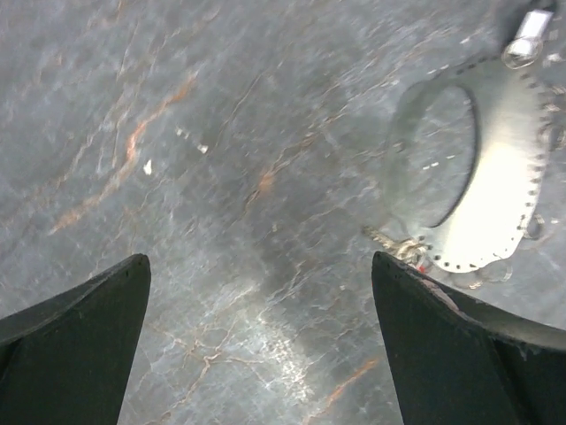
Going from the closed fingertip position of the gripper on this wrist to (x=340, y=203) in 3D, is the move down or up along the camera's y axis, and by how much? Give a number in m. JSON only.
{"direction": "up", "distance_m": 0.026}

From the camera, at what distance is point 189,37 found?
1.000 feet

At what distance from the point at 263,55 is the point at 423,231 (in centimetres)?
18.9

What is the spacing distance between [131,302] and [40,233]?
233 millimetres

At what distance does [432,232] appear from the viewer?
12.08 inches

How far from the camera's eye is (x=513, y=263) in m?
0.308

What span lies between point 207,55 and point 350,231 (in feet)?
0.597

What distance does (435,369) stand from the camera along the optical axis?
97 mm

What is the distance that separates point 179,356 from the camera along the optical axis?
1.000 ft

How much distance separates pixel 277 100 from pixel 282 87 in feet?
0.037

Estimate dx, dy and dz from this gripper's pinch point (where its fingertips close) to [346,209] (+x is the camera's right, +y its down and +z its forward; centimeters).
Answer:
(5.9, -2.2, 15.7)

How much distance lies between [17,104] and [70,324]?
299mm

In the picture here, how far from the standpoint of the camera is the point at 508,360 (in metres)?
0.069

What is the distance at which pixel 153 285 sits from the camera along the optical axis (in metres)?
0.305

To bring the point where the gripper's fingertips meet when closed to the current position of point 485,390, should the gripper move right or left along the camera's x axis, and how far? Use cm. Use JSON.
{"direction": "right", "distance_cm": 4.9}

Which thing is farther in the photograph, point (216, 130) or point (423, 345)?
point (216, 130)

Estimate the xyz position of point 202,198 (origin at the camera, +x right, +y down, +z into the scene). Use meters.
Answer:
(-0.065, -0.011, 0.305)

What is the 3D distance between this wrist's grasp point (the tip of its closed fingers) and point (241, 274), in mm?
161

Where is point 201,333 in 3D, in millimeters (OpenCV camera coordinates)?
(-66, 97, 305)

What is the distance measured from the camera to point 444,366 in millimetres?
92

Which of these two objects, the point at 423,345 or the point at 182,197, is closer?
the point at 423,345

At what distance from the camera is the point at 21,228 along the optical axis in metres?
0.303

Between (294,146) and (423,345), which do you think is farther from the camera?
(294,146)

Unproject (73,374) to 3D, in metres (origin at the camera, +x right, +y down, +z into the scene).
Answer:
(-0.050, 0.038, 0.088)
